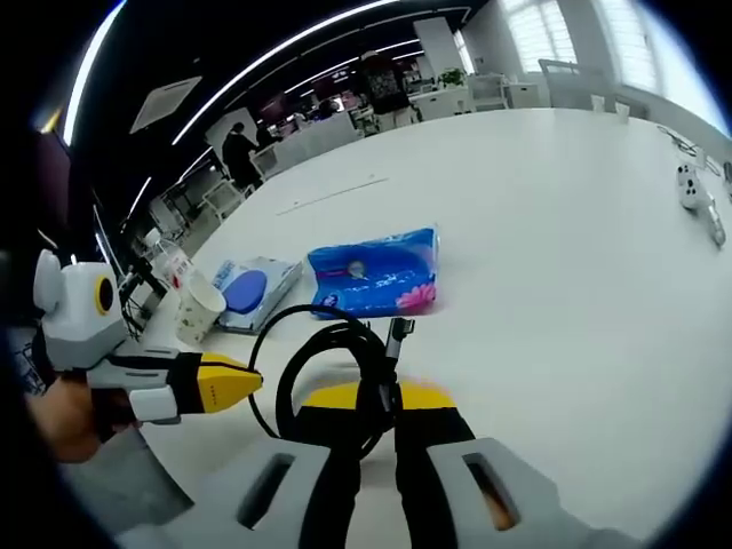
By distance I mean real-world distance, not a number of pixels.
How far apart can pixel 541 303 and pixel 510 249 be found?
70mm

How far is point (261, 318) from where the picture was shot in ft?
0.838

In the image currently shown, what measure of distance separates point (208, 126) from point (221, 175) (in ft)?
4.318

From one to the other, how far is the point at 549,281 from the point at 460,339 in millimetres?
95

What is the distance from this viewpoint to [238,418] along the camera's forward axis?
0.178 metres

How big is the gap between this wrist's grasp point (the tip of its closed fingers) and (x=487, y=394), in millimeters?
64

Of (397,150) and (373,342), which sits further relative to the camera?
(397,150)

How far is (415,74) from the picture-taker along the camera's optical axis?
3.761 meters

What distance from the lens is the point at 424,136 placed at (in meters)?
0.620

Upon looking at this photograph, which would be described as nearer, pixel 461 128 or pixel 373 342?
pixel 373 342

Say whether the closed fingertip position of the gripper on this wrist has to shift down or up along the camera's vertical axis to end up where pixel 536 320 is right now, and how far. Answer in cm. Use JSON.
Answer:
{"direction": "up", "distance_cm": 2.4}

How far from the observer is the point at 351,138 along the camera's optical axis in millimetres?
1035

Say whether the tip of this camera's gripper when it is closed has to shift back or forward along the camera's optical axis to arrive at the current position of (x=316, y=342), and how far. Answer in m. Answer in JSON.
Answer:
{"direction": "forward", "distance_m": 0.039}

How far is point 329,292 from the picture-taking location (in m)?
0.248

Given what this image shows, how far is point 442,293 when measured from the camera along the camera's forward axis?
0.676 ft

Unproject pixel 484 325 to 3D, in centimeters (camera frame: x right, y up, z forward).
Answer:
(8.2, -3.5, 16.8)

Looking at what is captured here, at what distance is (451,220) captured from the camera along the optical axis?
27.7 centimetres

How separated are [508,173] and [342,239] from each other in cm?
28.0

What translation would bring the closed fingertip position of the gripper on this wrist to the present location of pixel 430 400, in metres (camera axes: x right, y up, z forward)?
(0.010, 0.007, -0.042)

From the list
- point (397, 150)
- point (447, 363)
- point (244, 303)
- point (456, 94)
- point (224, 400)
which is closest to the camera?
point (224, 400)

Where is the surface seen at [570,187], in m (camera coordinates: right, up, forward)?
(0.271, 0.129, 0.240)

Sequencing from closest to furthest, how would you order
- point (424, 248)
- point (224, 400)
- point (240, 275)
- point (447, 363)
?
point (224, 400) < point (447, 363) < point (424, 248) < point (240, 275)

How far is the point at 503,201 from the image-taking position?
26.7cm

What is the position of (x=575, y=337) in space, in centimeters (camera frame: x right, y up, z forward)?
(14.4, -4.3, 12.7)

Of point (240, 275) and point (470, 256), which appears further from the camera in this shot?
point (240, 275)

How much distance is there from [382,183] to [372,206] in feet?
0.304

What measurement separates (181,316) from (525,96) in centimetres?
341.5
